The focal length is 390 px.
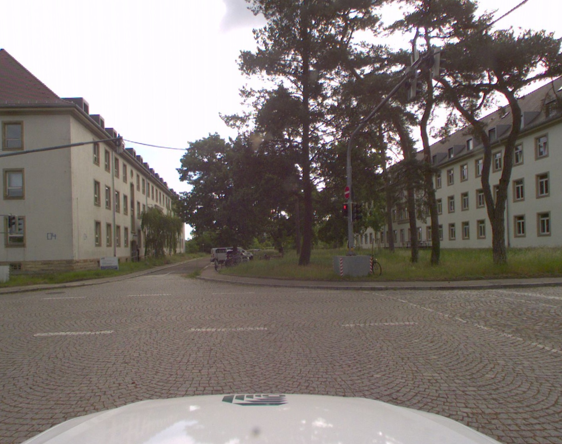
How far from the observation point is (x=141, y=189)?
48582 millimetres

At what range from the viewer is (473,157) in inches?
1890

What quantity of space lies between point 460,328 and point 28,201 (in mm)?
29156

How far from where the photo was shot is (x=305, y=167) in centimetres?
2254

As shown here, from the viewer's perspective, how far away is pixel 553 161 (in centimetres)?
3671

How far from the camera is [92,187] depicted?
31409 mm

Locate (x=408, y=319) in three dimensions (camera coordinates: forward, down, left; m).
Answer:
(8.14, 2.00, -2.60)

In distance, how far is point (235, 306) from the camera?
10.0 m

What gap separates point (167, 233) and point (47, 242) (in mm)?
20058

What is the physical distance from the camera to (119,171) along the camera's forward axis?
39.4 m

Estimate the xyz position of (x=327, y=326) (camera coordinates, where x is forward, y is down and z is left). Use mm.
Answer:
(7492, 2016, -857)

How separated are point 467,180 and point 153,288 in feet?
144

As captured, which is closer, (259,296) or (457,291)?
(259,296)

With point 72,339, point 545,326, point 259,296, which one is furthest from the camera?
point 259,296

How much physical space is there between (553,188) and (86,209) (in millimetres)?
40075

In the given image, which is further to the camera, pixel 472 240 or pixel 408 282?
pixel 472 240

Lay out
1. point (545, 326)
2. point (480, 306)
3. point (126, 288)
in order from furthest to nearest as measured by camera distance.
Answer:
point (126, 288), point (480, 306), point (545, 326)

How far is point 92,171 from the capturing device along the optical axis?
3154cm

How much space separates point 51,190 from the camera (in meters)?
27.0

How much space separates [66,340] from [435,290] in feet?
37.8

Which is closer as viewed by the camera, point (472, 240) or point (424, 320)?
point (424, 320)

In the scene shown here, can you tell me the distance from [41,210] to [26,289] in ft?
39.0

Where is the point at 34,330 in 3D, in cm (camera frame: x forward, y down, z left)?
(729, 216, 501)
